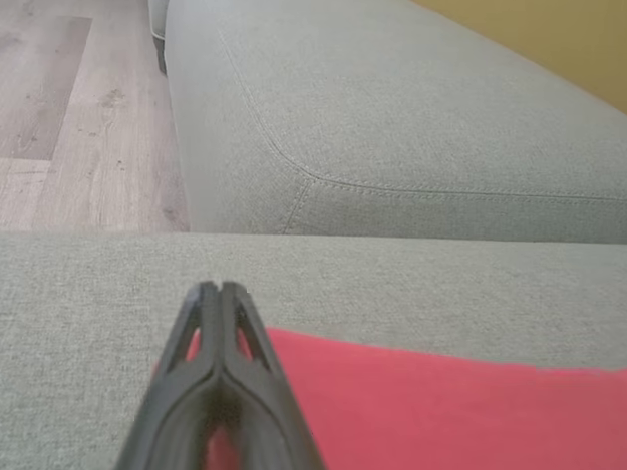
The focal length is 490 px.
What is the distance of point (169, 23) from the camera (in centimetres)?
115.6

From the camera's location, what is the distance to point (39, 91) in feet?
3.922

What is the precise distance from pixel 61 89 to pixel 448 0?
98.3cm

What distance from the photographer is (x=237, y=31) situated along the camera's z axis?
2.324 feet

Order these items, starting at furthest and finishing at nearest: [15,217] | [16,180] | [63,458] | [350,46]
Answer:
[16,180], [15,217], [350,46], [63,458]

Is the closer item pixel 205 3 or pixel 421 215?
pixel 421 215

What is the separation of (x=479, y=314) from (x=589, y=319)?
64 mm

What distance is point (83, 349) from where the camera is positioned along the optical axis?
16.4 centimetres

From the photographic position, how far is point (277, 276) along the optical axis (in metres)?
0.232

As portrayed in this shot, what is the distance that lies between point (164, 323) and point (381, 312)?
98 millimetres

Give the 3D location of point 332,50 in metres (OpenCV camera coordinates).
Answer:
(0.021, -0.230, 0.639)

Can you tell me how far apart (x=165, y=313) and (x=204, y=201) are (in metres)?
0.386

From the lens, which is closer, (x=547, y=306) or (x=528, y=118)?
(x=547, y=306)

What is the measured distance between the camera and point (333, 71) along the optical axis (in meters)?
0.570

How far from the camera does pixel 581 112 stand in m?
0.631

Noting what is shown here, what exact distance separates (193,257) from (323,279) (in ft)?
0.209

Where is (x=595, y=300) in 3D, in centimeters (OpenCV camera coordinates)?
(14.8, 3.5, 29.0)

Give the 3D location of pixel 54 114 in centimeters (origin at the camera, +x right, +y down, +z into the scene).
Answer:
(-62.1, -29.6, 111.0)

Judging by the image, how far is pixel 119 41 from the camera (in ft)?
5.476

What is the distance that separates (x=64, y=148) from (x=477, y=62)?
793 mm

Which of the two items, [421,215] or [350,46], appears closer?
[421,215]

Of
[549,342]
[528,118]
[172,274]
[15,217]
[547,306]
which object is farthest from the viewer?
[15,217]

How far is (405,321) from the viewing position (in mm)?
229
